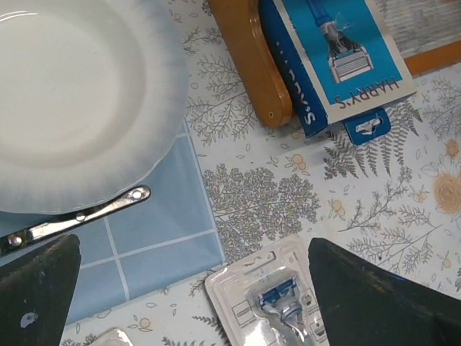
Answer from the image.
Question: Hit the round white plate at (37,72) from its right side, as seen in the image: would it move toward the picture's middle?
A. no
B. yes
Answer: A. no

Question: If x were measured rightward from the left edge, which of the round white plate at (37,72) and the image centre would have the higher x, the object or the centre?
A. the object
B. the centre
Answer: B. the centre

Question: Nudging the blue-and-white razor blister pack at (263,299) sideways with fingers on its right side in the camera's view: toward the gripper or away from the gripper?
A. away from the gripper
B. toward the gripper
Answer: B. toward the gripper

